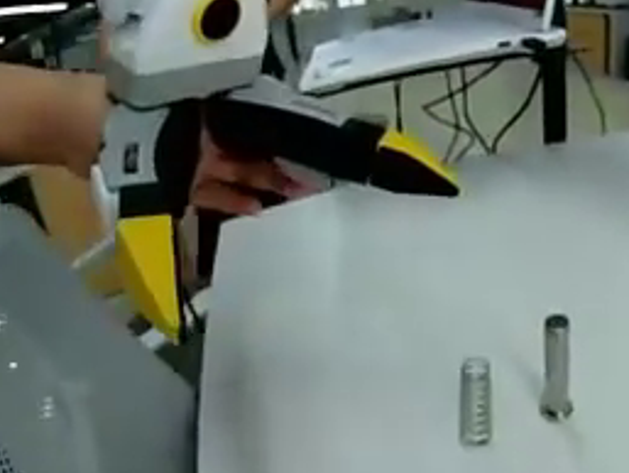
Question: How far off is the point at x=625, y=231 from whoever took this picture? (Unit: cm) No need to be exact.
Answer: about 36 centimeters

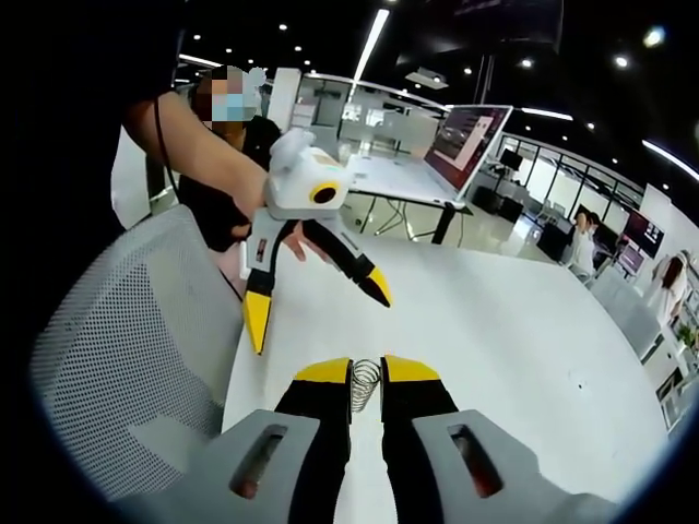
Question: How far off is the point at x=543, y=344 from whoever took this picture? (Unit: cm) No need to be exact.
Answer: about 35 centimeters

